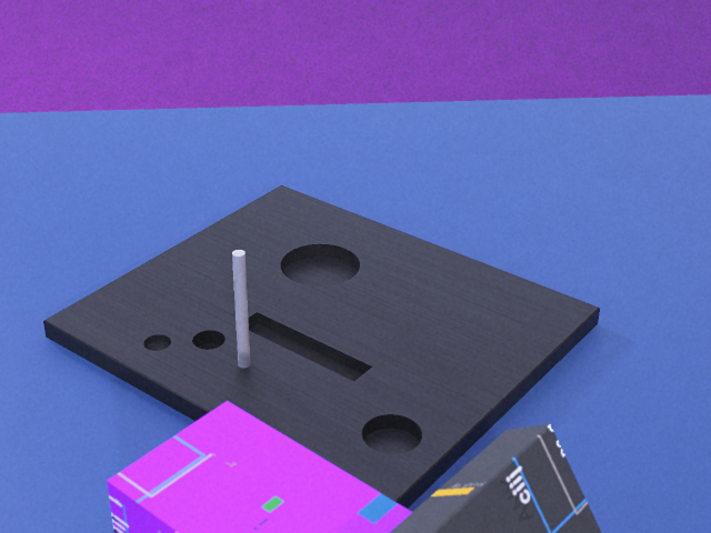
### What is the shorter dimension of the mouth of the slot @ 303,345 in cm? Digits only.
1

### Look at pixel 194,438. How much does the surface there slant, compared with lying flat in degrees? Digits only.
0

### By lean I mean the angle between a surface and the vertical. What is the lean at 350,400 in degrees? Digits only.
90

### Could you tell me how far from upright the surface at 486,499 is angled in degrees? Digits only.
35

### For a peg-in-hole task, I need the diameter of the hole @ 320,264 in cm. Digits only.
3

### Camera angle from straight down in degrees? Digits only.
58

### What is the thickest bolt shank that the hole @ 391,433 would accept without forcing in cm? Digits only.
2

